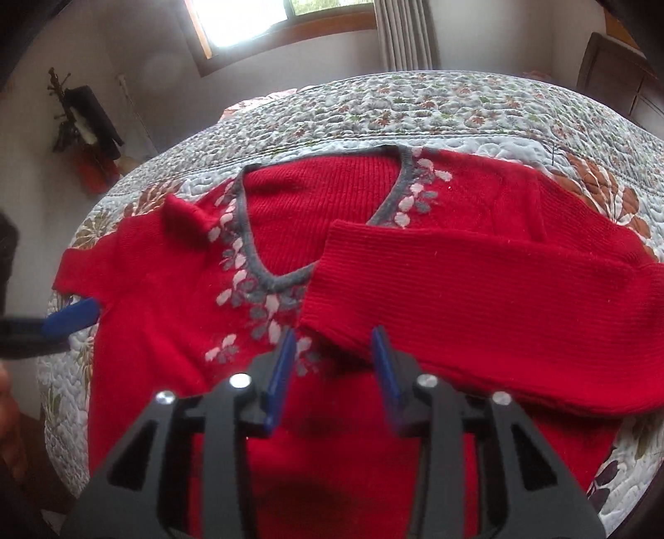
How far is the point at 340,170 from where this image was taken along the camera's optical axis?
0.686ft

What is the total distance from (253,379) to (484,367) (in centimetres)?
10.1

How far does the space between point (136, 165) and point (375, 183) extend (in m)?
2.706

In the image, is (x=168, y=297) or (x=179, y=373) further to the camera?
(x=168, y=297)

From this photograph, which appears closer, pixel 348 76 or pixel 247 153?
pixel 247 153

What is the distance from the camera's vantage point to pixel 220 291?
0.187 metres

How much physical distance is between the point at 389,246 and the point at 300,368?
0.087 m

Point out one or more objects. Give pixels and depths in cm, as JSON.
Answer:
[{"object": "folded sleeve", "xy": [477, 290], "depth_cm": 11.7}]

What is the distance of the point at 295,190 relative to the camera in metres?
0.215

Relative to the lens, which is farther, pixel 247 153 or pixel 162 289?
pixel 247 153

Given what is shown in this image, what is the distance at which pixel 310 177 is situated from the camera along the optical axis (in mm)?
215

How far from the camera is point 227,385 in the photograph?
74 millimetres

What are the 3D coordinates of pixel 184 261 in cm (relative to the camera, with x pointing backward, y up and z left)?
(-22.2, 1.0, 14.8)

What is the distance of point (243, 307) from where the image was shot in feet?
0.572

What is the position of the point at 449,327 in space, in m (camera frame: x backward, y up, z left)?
(-0.117, -0.028, -0.058)

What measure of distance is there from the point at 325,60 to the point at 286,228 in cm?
179.4

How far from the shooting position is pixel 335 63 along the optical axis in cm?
131.0

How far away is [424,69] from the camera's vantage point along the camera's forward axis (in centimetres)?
112.0
